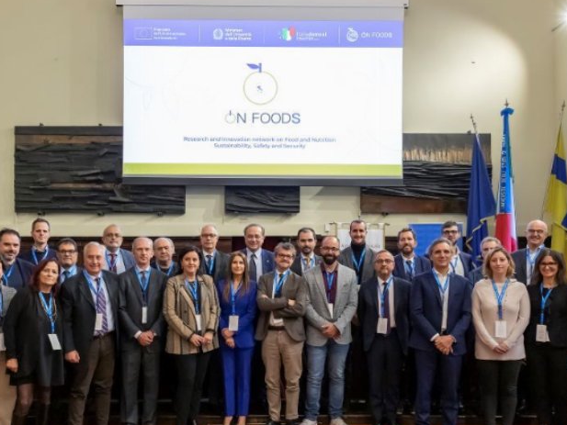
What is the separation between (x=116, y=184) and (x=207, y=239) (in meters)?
3.02

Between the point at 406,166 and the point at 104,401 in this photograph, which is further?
the point at 406,166

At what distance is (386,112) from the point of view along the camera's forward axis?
674 cm

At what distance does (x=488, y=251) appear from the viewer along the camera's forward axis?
3.82m

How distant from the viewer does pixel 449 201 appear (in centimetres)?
693

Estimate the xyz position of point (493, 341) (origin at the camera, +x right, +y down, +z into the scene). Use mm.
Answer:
(1398, 864, 3563)

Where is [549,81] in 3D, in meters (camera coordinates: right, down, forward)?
(3.51, -1.73, 7.07)

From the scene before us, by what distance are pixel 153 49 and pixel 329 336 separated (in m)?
4.52

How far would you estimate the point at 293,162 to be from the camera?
6777 millimetres

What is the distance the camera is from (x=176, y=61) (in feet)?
22.4

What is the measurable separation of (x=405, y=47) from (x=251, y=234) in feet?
13.1

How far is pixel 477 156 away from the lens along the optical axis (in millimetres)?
6724

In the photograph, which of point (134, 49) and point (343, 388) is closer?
point (343, 388)

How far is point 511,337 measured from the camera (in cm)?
355

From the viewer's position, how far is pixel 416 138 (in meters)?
6.98

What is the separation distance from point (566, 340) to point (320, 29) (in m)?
4.74

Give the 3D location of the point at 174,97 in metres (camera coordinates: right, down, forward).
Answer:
(-1.32, -1.39, 6.81)

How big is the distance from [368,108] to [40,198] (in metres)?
4.22

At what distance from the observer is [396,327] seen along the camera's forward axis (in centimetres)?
391

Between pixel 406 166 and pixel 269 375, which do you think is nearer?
pixel 269 375

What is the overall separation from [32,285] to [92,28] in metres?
4.60
